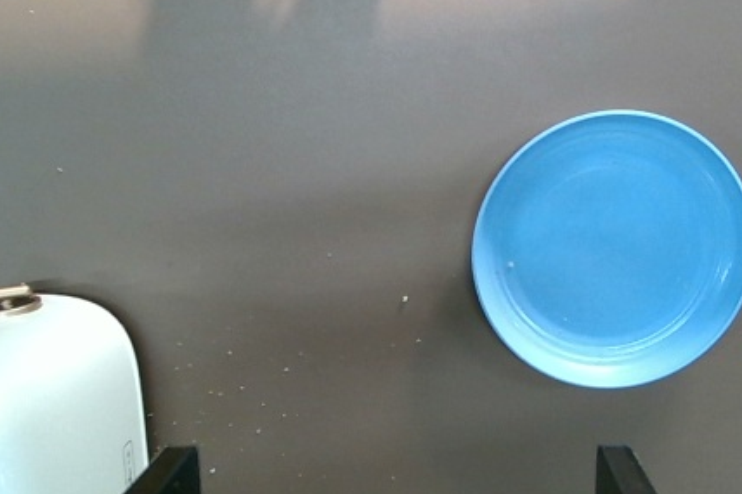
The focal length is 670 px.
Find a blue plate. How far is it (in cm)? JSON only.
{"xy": [616, 241], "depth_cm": 48.4}
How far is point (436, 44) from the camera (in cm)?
46.5
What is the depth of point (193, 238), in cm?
47.9
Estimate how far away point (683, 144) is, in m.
0.462
